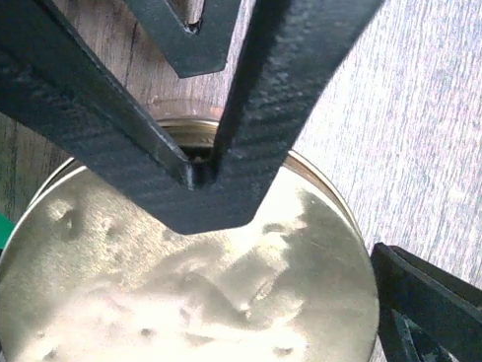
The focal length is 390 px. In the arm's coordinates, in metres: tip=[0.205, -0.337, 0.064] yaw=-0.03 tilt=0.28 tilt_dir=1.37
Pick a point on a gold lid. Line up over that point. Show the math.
Gold lid: at (100, 284)
Where the gripper would land: (190, 270)
Gap right in the image ≈ -0.019 m
Gap up in the image ≈ 0.006 m, ignoring height (the point only appears below the landing spot because of the viewpoint)
Image right, in the arm's axes = (cos(yaw), sin(yaw)) = (cos(-0.03), sin(-0.03)) = (1.000, -0.030)
Image up, in the arm's axes = (-sin(yaw), cos(yaw)) = (0.030, 1.000)
Move = gap right * image right + gap up * image up = -0.019 * (1.000, -0.030) + 0.006 * (0.030, 1.000) = (-0.019, 0.007) m
Goal = tip + move = (0.205, -0.337) + (-0.019, 0.007) = (0.186, -0.330) m
Length of the move = sqrt((-0.019)^2 + 0.007^2) = 0.02025 m
Lined up to begin with (within 0.02 m)? 0.02025 >= 0.02, so no
